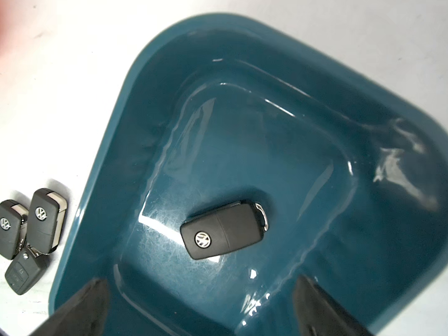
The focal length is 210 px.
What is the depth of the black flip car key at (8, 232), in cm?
23.6
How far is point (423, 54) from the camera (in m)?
0.128
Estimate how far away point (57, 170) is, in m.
0.214
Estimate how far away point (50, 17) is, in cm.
18.2
